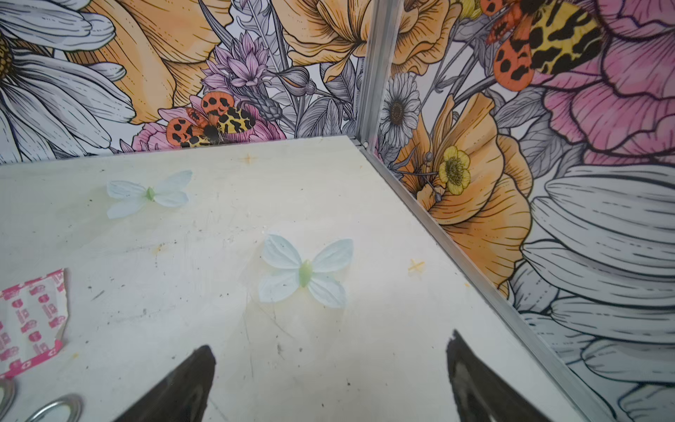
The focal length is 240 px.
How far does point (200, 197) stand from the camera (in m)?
0.309

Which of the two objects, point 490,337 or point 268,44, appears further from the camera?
point 268,44

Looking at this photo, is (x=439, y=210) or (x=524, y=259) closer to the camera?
(x=524, y=259)

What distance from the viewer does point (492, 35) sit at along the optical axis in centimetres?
26.2

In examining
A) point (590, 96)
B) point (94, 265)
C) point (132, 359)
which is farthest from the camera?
point (94, 265)

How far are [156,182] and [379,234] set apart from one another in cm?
30.7

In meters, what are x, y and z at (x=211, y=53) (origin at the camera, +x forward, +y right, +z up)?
(0.368, -0.188, 0.244)

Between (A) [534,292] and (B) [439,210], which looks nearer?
(A) [534,292]

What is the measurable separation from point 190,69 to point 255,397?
432 mm

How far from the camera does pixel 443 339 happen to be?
20.9 centimetres

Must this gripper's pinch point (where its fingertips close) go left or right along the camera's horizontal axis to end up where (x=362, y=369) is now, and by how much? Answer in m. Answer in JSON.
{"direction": "right", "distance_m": 0.025}

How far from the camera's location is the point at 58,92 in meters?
0.337

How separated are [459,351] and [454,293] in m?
0.181

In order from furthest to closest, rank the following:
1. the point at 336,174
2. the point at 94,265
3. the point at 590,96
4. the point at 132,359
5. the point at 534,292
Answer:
the point at 336,174
the point at 534,292
the point at 94,265
the point at 590,96
the point at 132,359

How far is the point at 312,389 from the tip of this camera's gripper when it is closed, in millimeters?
105

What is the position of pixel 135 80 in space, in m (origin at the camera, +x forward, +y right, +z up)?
(0.358, -0.299, 0.200)

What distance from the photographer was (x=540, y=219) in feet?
0.821

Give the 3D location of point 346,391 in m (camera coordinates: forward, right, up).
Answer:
(0.175, 0.011, -0.119)

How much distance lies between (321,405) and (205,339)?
10.3 cm

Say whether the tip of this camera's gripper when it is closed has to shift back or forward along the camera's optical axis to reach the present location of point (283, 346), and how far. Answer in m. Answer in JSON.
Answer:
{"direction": "forward", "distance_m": 0.098}

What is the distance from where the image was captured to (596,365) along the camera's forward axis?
0.738ft

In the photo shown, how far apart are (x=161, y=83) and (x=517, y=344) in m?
0.556

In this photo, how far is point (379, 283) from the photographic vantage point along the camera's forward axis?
0.797 ft

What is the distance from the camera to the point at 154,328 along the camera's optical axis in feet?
0.633

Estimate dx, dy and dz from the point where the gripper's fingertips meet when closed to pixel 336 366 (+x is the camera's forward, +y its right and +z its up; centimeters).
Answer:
(9.1, 0.5, -5.8)

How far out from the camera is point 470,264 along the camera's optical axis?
26.8cm

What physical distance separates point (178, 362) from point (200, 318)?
0.032m
